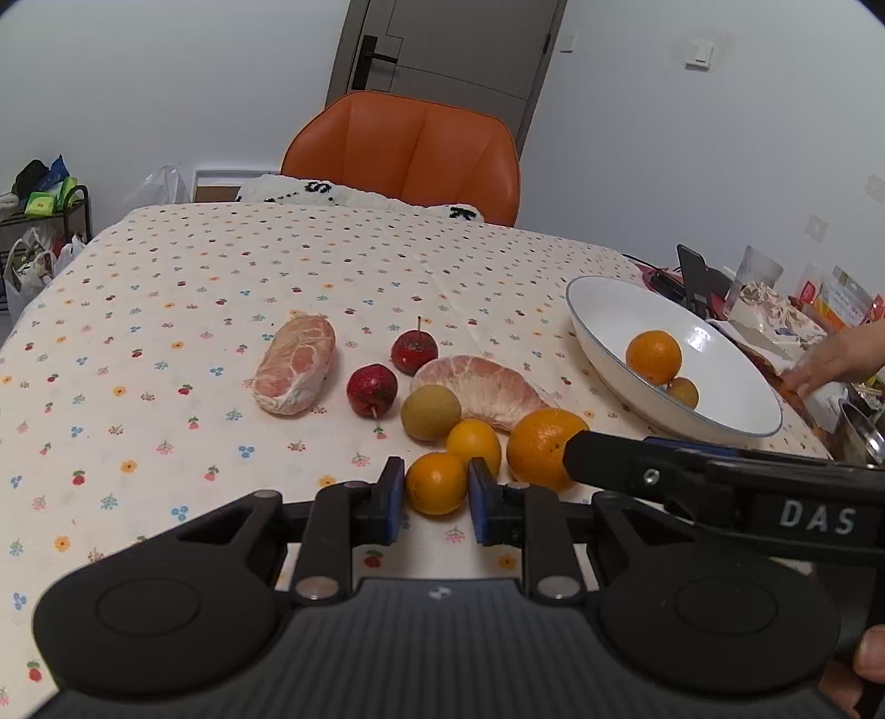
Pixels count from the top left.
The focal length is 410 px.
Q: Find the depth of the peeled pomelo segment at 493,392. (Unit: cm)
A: Approx. 21.1 cm
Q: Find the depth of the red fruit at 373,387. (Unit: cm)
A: Approx. 18.9 cm
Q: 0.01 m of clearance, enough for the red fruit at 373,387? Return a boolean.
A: False
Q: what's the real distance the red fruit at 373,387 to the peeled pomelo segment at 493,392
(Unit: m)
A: Approx. 0.062 m
